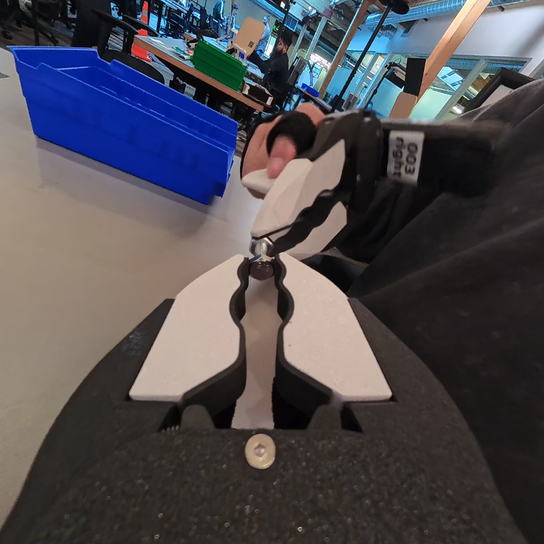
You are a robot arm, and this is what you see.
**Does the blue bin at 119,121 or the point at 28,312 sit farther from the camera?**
The blue bin at 119,121

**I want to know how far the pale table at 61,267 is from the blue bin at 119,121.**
23.1 centimetres

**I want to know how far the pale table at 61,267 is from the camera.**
24.2 centimetres

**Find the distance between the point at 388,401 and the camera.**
6.2 centimetres

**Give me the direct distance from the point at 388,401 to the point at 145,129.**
42.8 centimetres

